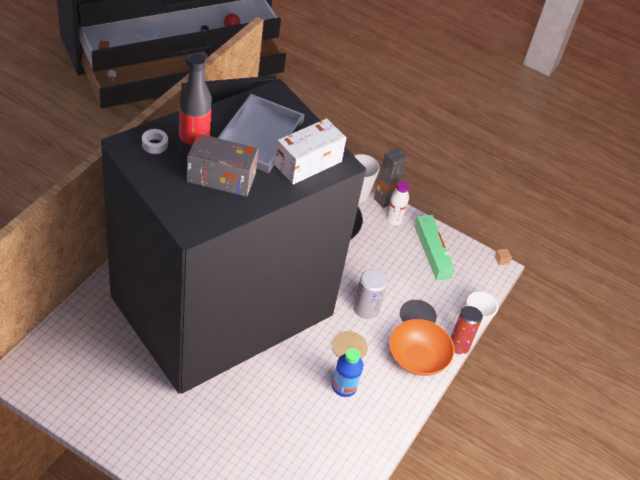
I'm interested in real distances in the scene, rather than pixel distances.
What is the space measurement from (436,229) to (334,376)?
1.791 feet

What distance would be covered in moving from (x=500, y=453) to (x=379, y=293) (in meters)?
0.907

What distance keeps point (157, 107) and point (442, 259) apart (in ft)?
2.632

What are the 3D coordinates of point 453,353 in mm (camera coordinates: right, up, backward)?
(312, -265, -2318)

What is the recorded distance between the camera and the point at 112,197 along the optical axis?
2052 mm

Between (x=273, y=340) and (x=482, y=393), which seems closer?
(x=273, y=340)

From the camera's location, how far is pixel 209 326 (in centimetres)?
207.8

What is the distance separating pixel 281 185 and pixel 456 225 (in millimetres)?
1674

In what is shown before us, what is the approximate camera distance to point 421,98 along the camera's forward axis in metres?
3.968

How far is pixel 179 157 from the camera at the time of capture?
1.983 metres

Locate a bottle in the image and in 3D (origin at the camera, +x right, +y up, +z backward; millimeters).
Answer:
(194, 105), at (-238, 255, -1877)

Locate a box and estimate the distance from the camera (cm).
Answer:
(389,176), 256.7 cm

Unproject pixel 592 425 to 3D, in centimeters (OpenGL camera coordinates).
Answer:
(84.3, -57.4, -306.7)

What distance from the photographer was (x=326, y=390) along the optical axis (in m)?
2.265

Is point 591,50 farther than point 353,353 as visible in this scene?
Yes

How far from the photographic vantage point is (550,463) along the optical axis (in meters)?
2.962

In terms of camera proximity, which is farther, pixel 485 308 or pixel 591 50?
pixel 591 50

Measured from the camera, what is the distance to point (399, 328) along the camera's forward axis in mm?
2356

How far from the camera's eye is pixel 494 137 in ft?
12.702
